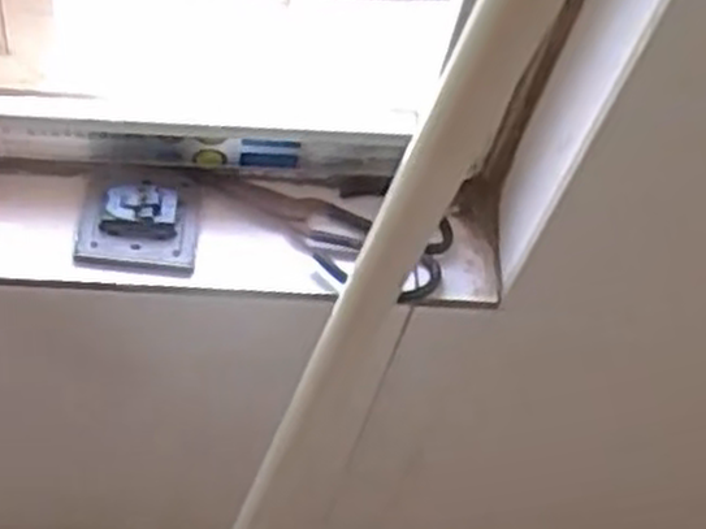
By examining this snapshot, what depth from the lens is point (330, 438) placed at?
938 millimetres

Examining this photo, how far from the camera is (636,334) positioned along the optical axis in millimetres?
849

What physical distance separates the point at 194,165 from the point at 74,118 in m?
0.096

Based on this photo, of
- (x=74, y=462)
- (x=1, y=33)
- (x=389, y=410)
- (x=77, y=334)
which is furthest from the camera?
(x=74, y=462)

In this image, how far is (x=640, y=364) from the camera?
2.909ft

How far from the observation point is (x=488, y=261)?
767 millimetres

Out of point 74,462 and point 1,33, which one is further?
point 74,462

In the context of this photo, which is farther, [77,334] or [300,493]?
[300,493]

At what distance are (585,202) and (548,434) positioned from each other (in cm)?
33.3

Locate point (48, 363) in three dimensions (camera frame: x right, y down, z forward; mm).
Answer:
(-262, 87, 849)

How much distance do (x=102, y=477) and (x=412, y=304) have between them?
0.457m

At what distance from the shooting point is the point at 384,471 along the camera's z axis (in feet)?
3.289

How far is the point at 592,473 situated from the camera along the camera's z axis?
102.6 cm

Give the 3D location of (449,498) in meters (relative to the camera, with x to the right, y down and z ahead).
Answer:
(0.089, 0.231, 1.053)

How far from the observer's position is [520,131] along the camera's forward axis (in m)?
0.757

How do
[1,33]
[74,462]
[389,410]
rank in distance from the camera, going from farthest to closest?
[74,462] > [389,410] > [1,33]

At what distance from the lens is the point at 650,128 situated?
0.647 metres

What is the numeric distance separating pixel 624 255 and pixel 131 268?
0.343 m

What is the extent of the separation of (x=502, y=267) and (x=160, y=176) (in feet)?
0.831

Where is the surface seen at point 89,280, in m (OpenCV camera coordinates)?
(-0.189, 0.012, 0.709)

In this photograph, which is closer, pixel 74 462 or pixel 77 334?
pixel 77 334

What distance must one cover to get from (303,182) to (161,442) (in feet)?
1.173

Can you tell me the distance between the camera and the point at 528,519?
1.101 metres
